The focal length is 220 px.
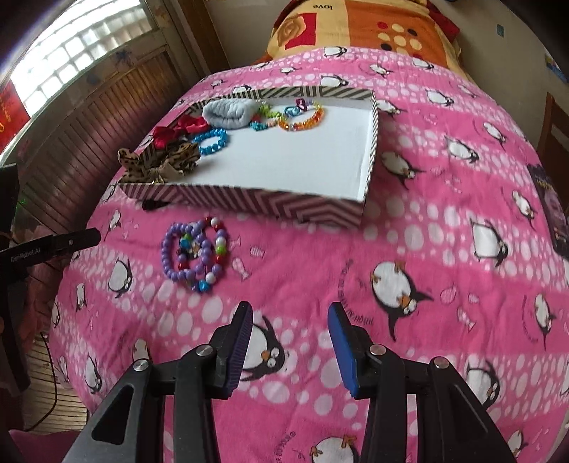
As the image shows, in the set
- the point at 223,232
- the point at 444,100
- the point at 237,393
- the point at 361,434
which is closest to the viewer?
the point at 361,434

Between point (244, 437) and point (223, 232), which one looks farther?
point (223, 232)

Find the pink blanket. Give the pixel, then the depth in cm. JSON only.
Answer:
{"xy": [409, 249], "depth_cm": 16.1}

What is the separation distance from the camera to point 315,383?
132 millimetres

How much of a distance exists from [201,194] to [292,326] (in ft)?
0.480

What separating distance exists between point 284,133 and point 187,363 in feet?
0.908

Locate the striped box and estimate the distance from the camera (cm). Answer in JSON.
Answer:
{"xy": [249, 203], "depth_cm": 18.7}

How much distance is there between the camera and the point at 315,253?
17.7 cm

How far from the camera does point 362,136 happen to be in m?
0.232

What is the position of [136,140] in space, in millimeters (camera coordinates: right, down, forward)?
(-444, -331, 476)

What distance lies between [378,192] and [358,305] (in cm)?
11.0

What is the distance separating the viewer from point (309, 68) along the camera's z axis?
0.332 m

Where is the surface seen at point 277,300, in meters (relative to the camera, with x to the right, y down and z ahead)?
(-0.007, 0.037, 0.166)

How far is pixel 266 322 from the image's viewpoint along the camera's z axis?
6.30 inches

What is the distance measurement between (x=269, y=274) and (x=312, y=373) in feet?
0.276

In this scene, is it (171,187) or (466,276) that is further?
(171,187)

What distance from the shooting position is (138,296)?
0.644 feet

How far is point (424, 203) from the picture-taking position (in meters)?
0.176

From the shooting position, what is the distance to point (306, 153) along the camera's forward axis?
0.232m
